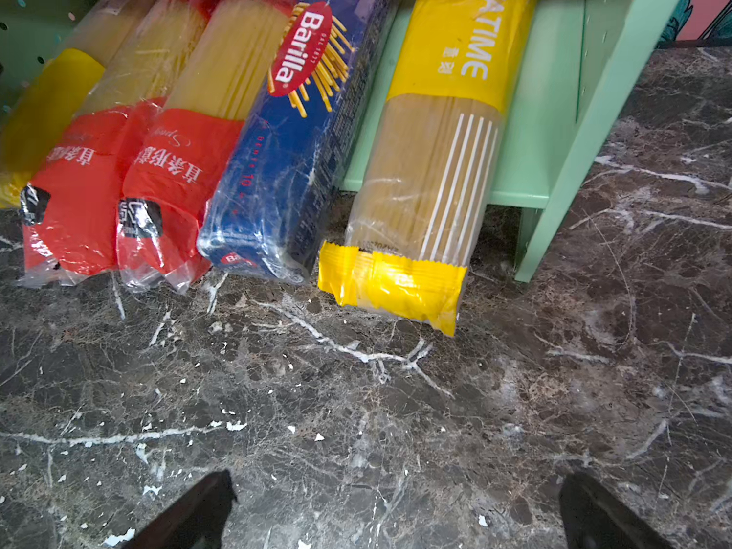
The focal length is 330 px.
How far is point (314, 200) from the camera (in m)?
0.19
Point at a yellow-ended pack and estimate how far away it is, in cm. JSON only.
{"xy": [396, 270], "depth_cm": 16.1}
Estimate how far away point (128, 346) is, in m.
0.37
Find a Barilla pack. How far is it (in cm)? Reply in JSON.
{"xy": [276, 191], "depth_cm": 17.6}
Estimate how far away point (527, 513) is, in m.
0.25
